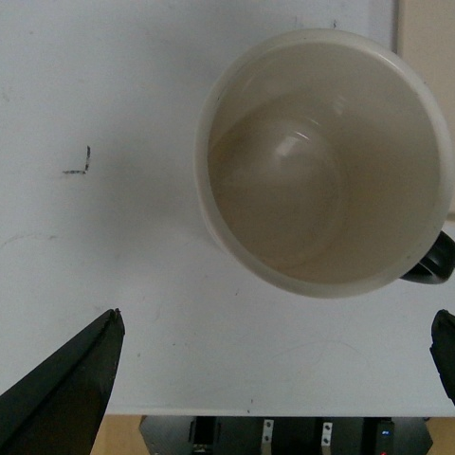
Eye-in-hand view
Is the mug at [325, 165] to your left, gripper-wise?
Answer:
no
Is the handle at [435, 267] to your left, gripper-wise?
Answer:
no
What's the approach-axis offset to the handle at [435, 267] from the fingertips (centimetres)? Answer in a sentence.
Answer:
Along the gripper's pointing direction, the handle at [435, 267] lies ahead of the fingertips by 5.1 centimetres.
